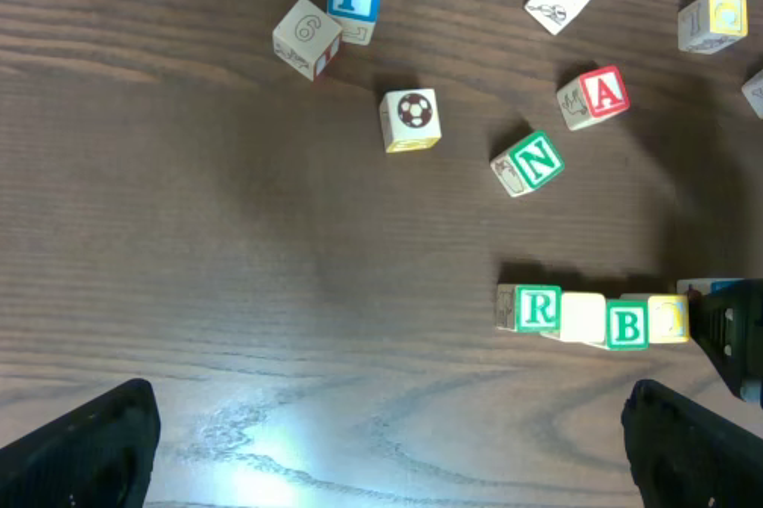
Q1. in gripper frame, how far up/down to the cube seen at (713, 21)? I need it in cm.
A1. Move 5.8 centimetres up.

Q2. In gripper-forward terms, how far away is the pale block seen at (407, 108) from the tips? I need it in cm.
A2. Approx. 22.7 centimetres.

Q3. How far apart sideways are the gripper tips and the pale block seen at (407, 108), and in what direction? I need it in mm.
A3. Around 13 millimetres right.

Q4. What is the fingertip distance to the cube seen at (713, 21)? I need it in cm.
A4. It measures 37.7 centimetres.

